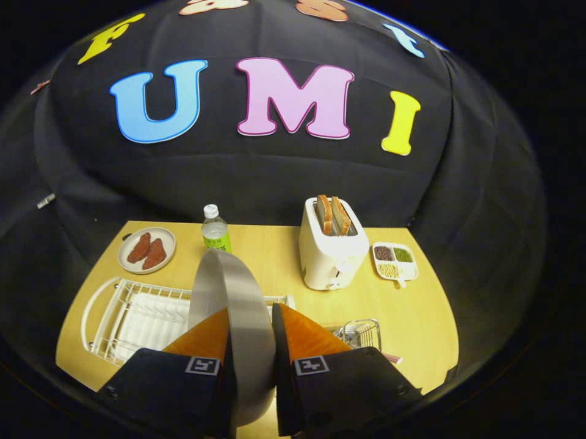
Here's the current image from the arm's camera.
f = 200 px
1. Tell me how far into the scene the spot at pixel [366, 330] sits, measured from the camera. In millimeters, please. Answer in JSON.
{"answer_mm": 330}
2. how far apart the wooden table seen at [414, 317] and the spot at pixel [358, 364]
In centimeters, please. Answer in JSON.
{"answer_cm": 50.0}
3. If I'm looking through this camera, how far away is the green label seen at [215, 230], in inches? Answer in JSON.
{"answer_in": 15.7}
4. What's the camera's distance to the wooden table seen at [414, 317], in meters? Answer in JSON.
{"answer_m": 0.390}
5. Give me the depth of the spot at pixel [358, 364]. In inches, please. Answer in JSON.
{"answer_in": 2.2}
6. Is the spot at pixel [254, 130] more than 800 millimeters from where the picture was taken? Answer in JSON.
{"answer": false}
